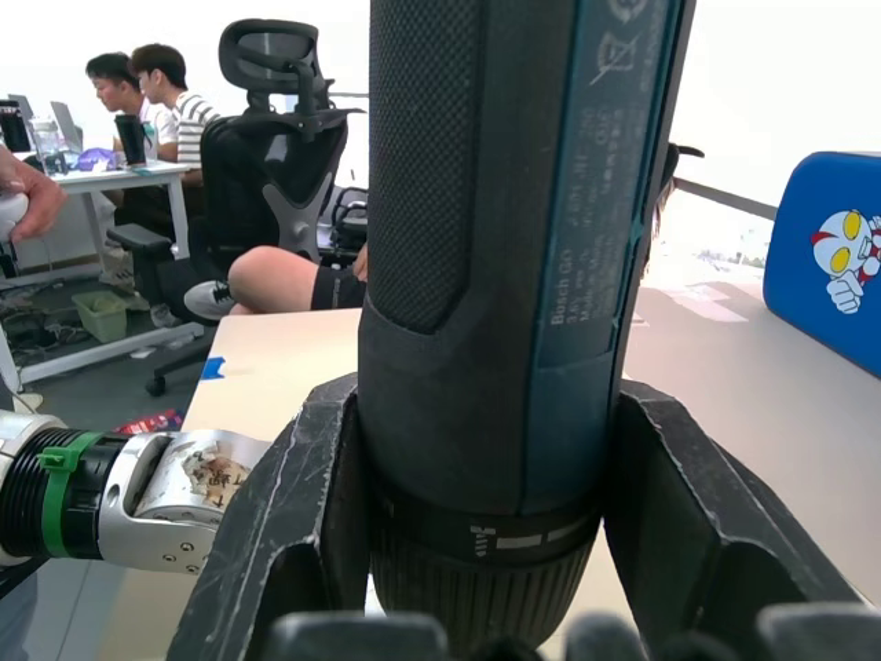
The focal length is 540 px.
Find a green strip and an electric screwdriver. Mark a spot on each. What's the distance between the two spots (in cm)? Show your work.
Green strip: pixel (59, 462), depth ~ 22.7 cm
Electric screwdriver: pixel (521, 113), depth ~ 5.3 cm
Difference across the image ~ 18.9 cm
Depth difference = 22.7 - 5.3 = 17.4 cm
Total distance = sqrt(difference across the image**2 + depth difference**2) = sqrt(18.9**2 + 17.4**2) = 25.7 cm
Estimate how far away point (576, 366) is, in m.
0.062
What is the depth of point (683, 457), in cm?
6.3
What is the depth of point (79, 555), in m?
0.233
